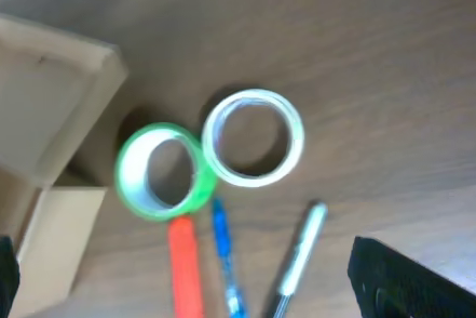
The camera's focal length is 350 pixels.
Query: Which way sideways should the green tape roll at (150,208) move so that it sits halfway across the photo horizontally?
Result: Right
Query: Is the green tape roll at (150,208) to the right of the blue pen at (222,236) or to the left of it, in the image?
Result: Left
